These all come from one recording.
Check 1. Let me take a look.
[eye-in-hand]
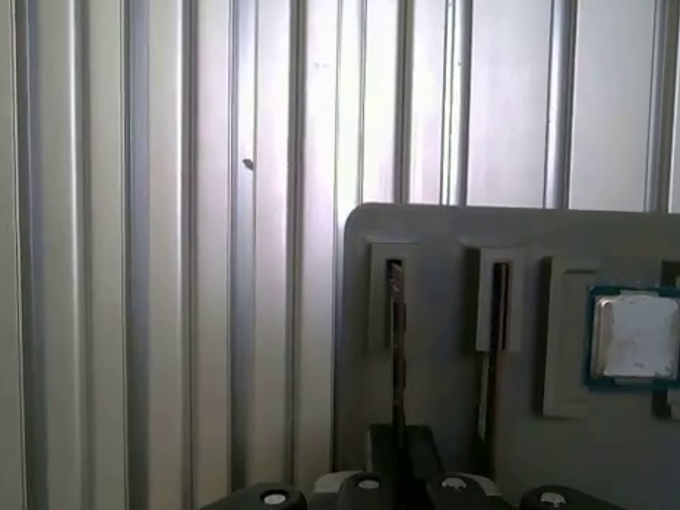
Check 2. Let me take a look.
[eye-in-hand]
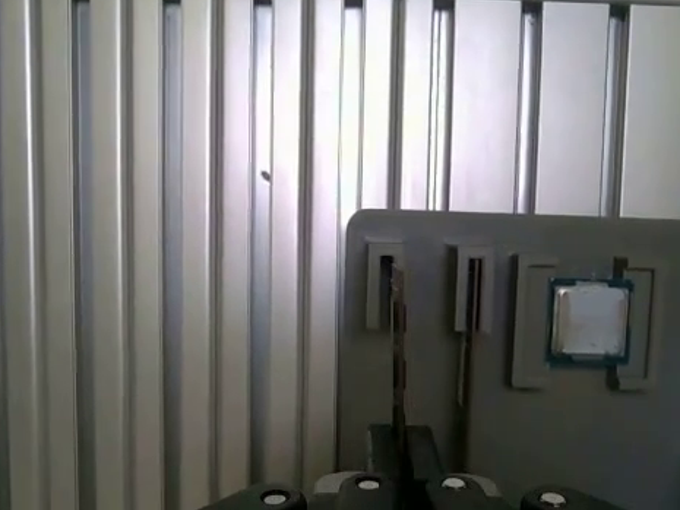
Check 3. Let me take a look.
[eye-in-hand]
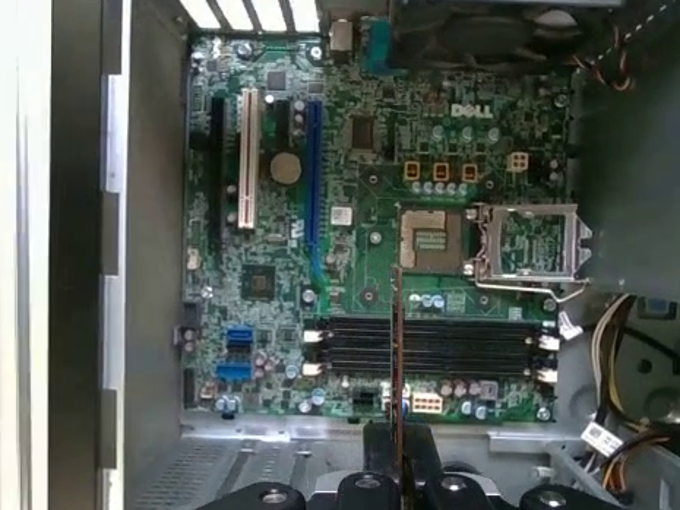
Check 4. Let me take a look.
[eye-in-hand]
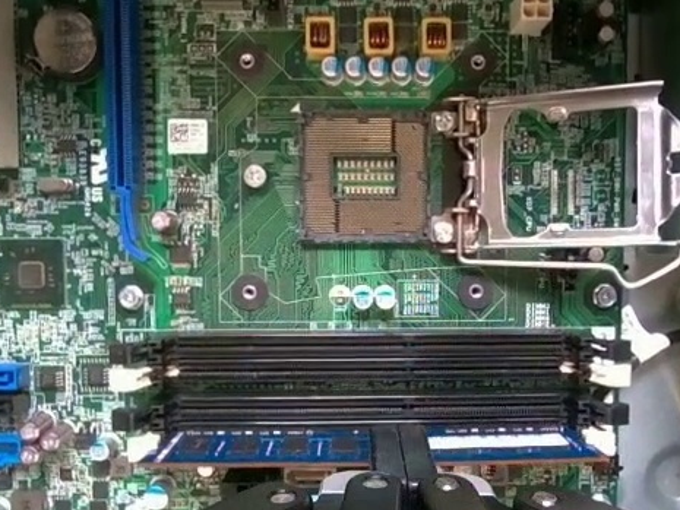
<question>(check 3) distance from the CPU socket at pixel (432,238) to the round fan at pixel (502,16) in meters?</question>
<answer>roughly 0.153 m</answer>
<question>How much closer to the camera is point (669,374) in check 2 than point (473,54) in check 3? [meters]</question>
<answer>0.056 m</answer>
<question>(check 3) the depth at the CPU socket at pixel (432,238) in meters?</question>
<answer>roughly 0.376 m</answer>
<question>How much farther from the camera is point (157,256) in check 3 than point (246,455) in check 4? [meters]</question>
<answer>0.162 m</answer>
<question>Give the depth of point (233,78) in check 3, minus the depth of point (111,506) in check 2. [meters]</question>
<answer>0.116 m</answer>
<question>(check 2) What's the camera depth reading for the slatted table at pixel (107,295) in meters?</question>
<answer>roughly 0.260 m</answer>
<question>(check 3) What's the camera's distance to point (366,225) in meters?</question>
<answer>roughly 0.378 m</answer>
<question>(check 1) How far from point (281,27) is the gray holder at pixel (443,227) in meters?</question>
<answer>roughly 0.094 m</answer>
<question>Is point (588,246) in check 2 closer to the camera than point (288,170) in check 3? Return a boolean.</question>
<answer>true</answer>
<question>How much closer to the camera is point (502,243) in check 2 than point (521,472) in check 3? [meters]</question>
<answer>0.140 m</answer>
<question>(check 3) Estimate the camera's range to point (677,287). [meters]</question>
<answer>roughly 0.252 m</answer>
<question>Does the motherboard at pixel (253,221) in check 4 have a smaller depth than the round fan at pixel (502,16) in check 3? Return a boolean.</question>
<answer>true</answer>
